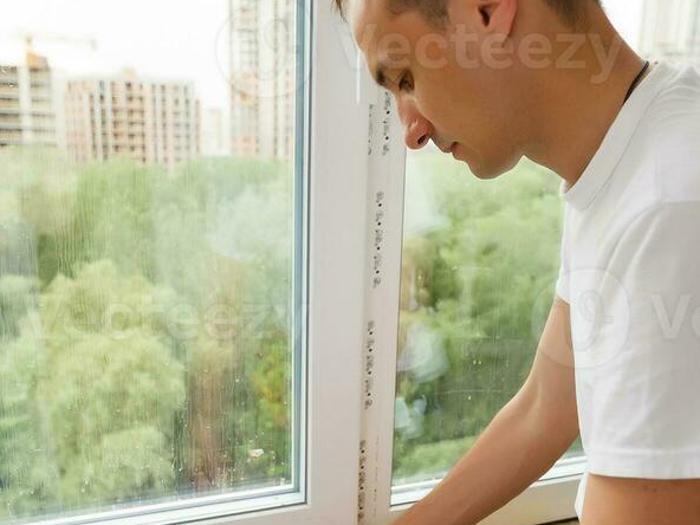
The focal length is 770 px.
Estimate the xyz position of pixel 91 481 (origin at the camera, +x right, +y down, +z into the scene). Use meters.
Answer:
(-0.36, 0.31, 1.06)

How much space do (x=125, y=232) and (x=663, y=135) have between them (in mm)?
665

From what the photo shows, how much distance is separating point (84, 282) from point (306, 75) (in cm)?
40

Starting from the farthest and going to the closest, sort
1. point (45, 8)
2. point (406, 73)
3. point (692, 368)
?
1. point (45, 8)
2. point (406, 73)
3. point (692, 368)

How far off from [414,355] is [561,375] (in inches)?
11.5

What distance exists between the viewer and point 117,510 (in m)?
1.07

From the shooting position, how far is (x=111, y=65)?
1.00m

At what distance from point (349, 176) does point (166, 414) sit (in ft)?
1.39

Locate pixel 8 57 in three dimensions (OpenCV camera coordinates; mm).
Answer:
(-404, -237, 951)

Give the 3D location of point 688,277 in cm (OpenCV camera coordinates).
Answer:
(26, 1, 61)

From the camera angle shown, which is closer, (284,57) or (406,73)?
(406,73)

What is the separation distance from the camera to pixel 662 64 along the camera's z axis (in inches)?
30.3

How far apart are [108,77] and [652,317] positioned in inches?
28.4

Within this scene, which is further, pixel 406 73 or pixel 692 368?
pixel 406 73

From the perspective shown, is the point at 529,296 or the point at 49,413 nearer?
the point at 49,413

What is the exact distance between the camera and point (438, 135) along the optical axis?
0.84 metres

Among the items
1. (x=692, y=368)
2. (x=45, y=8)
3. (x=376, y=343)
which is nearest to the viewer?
(x=692, y=368)

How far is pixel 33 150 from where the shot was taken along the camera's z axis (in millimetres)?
969

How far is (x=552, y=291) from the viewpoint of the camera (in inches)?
52.4

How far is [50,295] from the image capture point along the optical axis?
998 millimetres

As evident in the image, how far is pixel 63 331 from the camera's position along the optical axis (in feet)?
3.32

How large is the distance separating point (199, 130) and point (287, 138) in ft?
0.40

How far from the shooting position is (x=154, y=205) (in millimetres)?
1042
